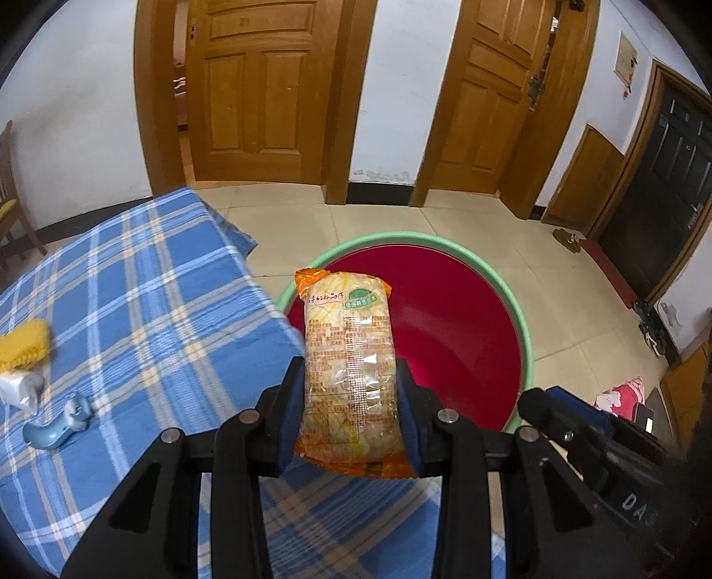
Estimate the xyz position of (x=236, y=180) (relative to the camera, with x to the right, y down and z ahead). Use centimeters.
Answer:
(-66.2, -65.6, 136.8)

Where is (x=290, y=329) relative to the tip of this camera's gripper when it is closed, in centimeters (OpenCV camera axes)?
(-4.2, -1.1, 5.2)

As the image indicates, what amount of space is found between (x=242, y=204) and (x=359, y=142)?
646mm

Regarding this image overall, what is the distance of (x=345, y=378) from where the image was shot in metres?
0.104

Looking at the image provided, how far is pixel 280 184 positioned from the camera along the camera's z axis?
139.9 cm

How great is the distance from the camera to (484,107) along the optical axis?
1.224m

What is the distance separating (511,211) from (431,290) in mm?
1815

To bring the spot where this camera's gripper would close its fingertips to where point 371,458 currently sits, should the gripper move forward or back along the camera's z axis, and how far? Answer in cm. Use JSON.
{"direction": "back", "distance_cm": 3.8}

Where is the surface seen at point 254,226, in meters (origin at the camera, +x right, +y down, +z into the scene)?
(-0.440, -0.304, 1.141)

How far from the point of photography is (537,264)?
1.293 m

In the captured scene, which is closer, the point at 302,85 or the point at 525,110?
the point at 302,85

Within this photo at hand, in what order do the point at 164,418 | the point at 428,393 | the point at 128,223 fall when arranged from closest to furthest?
the point at 428,393, the point at 164,418, the point at 128,223

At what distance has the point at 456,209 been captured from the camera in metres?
1.512

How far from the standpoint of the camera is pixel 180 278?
197 mm

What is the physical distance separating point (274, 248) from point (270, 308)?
0.934 metres

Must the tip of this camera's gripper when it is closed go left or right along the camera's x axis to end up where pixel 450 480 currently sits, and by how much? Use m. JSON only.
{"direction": "right", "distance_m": 0.024}

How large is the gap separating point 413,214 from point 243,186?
94.1 cm

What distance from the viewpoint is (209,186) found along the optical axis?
132.6 centimetres

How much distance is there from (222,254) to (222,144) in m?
1.398

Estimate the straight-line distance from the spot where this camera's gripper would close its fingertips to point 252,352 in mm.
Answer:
74

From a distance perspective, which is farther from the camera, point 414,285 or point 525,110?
point 525,110

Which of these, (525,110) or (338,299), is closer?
(338,299)

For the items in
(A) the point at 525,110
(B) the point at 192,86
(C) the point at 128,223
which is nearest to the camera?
(C) the point at 128,223

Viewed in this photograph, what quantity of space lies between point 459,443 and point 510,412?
0.590 ft

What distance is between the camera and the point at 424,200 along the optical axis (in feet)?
4.619

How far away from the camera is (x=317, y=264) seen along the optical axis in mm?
260

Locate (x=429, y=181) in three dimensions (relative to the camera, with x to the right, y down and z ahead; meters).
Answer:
(0.403, -0.599, 1.314)
